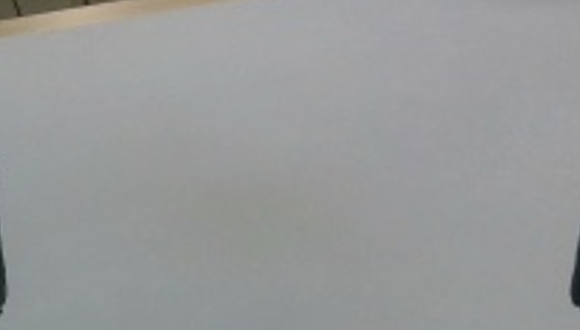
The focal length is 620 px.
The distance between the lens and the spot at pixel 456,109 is 13.0 inches.
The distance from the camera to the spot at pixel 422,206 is 10.3 inches.
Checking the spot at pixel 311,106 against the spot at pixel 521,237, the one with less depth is the spot at pixel 521,237.
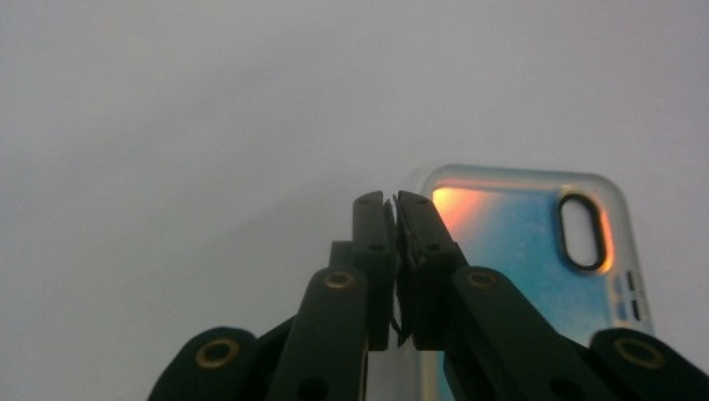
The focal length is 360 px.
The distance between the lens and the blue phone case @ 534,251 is 5.2 inches.
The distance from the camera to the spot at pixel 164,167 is 5.4 inches.
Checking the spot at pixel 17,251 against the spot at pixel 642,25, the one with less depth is the spot at pixel 17,251.
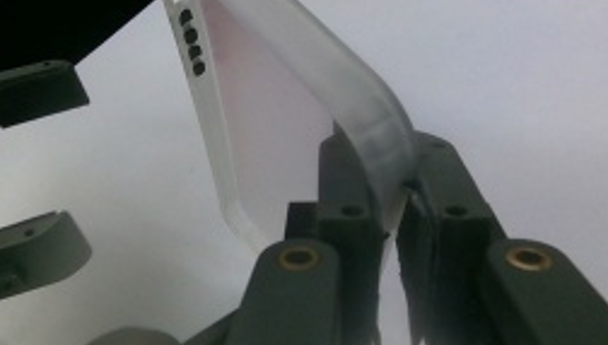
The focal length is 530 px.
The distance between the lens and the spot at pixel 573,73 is 11.5 inches.
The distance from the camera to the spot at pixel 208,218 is 12.5 inches.
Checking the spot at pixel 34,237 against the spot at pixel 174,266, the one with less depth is the spot at pixel 34,237.
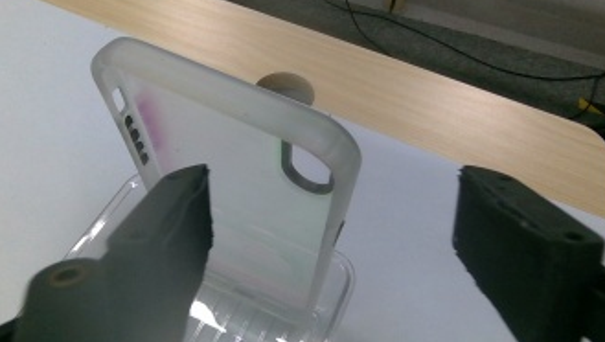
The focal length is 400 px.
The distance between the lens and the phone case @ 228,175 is 5.1 inches.
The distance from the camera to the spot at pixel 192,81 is 3.7 inches.
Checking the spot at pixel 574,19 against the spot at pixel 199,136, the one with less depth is the spot at pixel 199,136.
